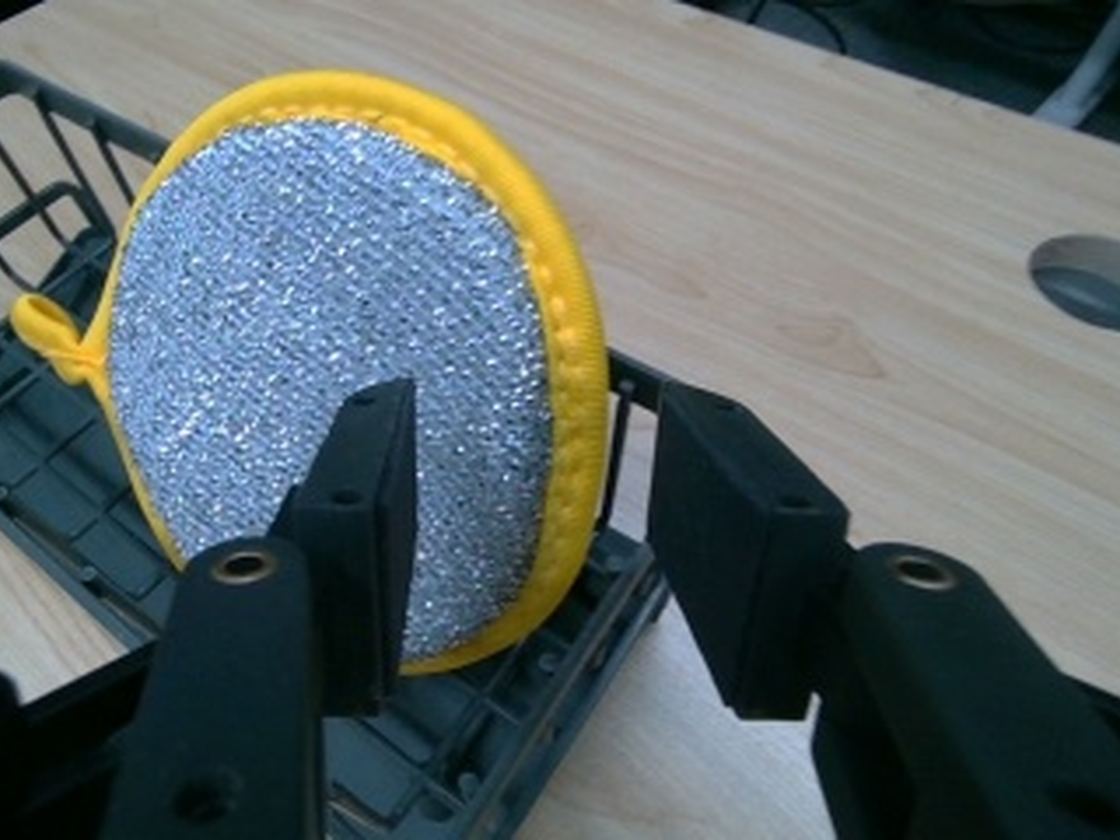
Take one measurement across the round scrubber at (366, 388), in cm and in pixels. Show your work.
True span ~ 11.5 cm
Endpoints: (191, 128), (529, 631)
Span in the image = sqrt((529 - 191)**2 + (631 - 128)**2) = 606 px
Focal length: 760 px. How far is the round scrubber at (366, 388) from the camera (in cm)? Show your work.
Distance = focal length * true span / span in the image = 760 * 11.5 / 606 = 14.4 cm
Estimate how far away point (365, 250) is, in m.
0.129
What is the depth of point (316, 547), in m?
0.072
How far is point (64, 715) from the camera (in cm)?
6.3
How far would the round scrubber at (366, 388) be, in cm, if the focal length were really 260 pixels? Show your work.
Distance = focal length * true span / span in the image = 260 * 11.5 / 606 = 4.9 cm
